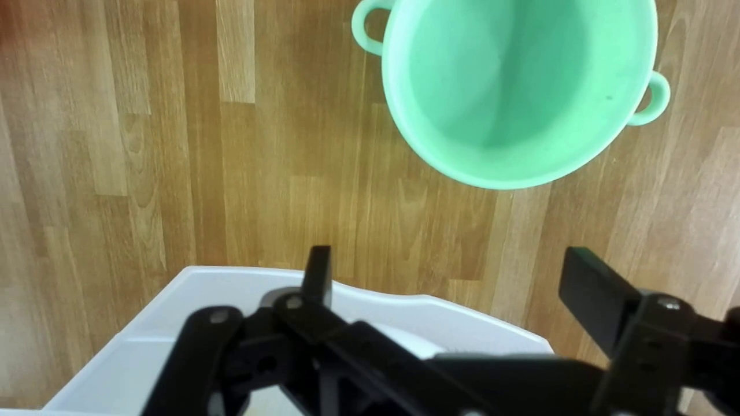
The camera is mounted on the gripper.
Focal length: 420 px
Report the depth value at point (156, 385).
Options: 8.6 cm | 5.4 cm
8.6 cm
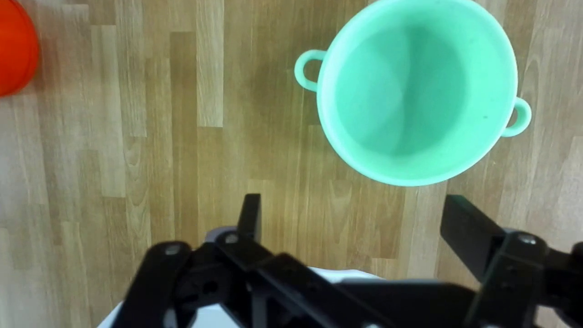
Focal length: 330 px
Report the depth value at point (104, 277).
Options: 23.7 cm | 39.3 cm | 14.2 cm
39.3 cm
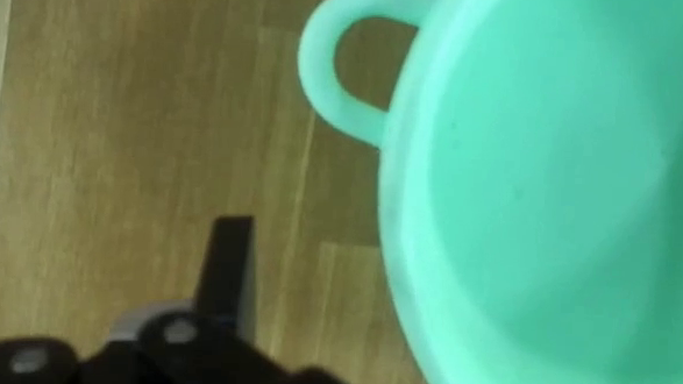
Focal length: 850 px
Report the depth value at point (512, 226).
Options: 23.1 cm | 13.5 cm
23.1 cm
